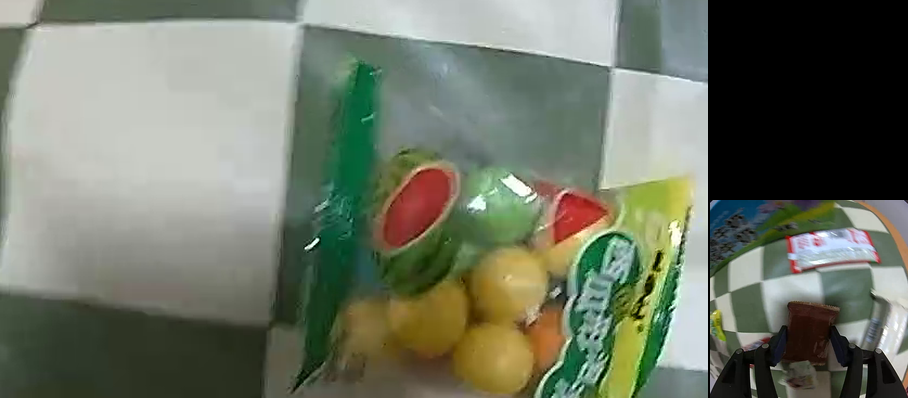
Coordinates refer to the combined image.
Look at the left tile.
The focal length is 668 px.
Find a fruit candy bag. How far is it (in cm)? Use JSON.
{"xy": [487, 293], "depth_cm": 13.3}
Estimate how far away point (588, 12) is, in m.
0.145
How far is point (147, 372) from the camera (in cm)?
14.8
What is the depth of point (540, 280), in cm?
13.3
